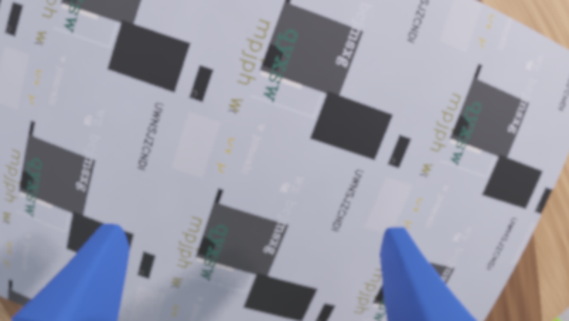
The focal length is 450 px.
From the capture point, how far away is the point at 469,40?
172 mm

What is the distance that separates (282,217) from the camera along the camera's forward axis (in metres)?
0.189

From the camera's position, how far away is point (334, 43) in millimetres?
169

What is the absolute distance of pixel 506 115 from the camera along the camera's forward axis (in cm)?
18.3

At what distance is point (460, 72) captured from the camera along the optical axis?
17.6cm

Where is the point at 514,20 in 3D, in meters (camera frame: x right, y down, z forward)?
(0.101, -0.059, 0.171)

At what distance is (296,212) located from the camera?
0.189 m

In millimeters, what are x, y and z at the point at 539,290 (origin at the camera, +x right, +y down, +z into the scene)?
(141, 76, 217)

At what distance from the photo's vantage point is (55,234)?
185mm

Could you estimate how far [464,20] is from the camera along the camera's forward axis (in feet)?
0.556

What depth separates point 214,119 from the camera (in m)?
0.175
